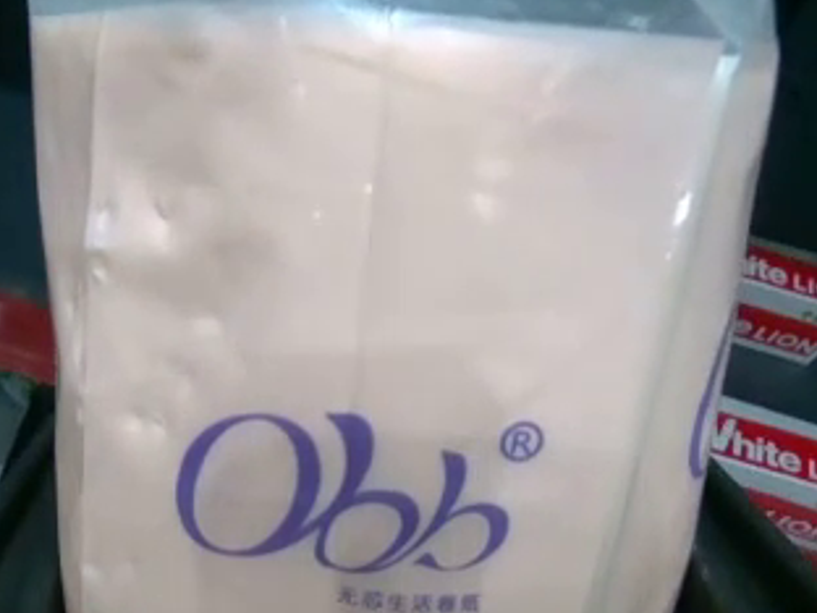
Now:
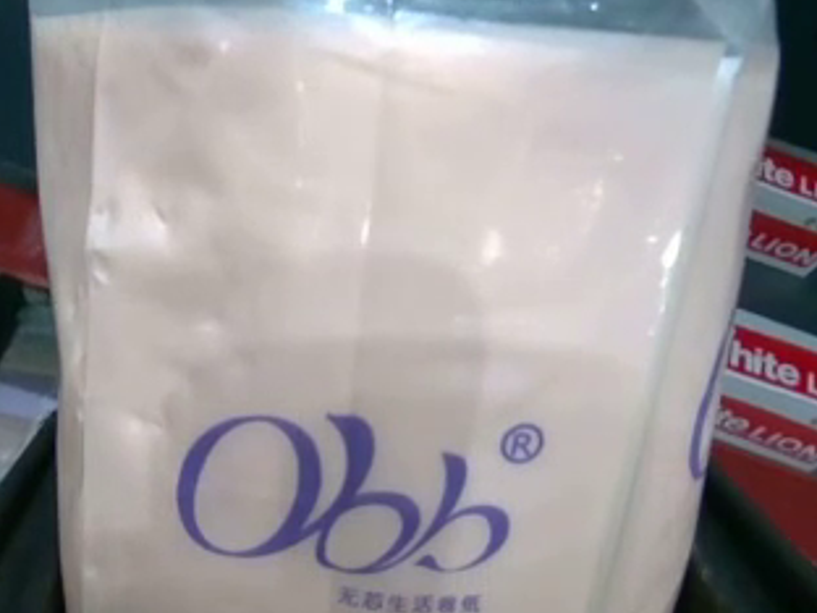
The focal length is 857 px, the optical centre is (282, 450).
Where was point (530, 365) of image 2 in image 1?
moved
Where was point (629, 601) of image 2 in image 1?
moved
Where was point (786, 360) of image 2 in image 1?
[787, 448]
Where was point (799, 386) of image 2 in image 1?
[801, 472]
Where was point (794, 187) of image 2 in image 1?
[788, 284]
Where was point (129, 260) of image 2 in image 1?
moved
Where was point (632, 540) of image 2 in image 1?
moved
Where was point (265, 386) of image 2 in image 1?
moved
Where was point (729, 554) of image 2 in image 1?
on the gripper
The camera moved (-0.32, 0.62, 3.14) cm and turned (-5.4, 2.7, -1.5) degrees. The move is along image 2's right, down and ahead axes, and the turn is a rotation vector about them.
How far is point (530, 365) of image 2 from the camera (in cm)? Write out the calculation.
Same point in image 1: it moved, so can't triangulate
Depth ≈ 7.5 cm
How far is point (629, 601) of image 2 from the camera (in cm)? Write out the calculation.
Same point in image 1: it moved, so can't triangulate
Depth ≈ 8.7 cm
